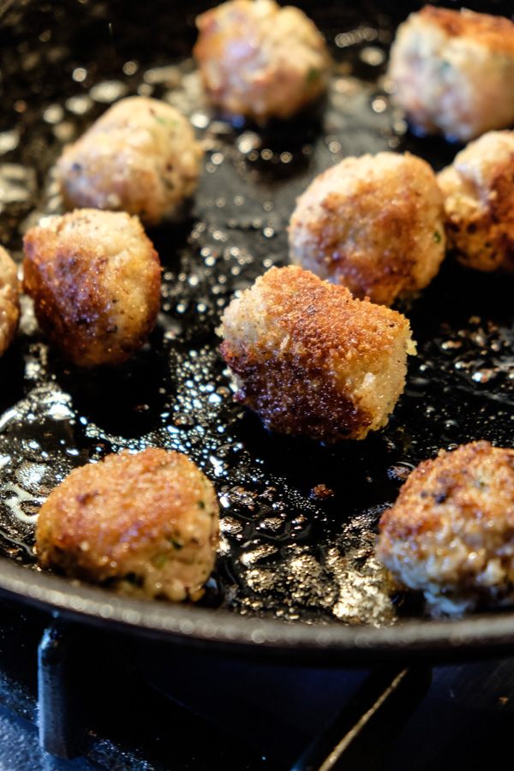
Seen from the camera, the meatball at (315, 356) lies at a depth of 10.1 in.
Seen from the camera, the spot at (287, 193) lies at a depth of 13.0 in.
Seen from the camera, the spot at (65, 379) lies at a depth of 11.1 in.
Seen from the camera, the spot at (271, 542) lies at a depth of 9.9 in.
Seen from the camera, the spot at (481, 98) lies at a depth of 13.1 in.
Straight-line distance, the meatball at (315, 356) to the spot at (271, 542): 1.5 in.
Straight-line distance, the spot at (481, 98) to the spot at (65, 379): 5.4 in.
